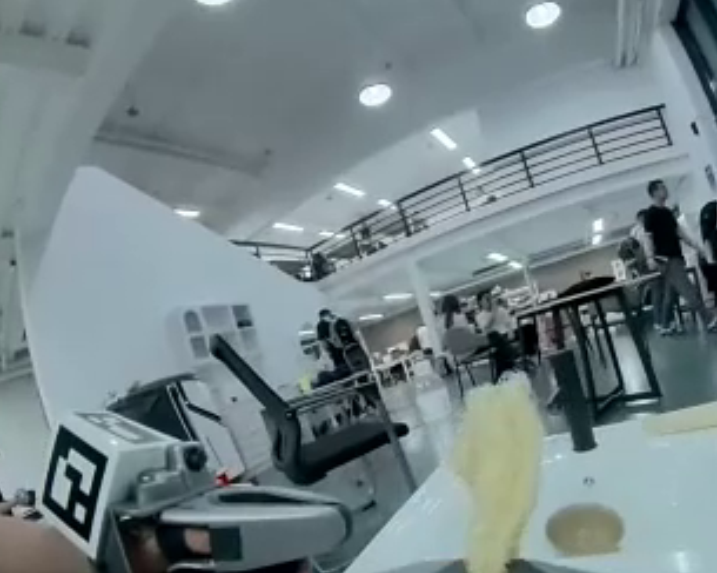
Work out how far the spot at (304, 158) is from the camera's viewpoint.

Around 7.76 m.

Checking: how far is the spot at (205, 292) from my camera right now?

Around 4.40 m.

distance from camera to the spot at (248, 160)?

Around 7.85 m.

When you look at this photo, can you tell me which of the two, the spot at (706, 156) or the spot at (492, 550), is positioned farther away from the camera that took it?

The spot at (706, 156).

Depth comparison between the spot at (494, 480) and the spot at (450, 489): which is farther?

The spot at (450, 489).

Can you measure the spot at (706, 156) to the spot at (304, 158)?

Around 7.19 m.

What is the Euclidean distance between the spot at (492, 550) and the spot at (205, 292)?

Around 4.69 m.

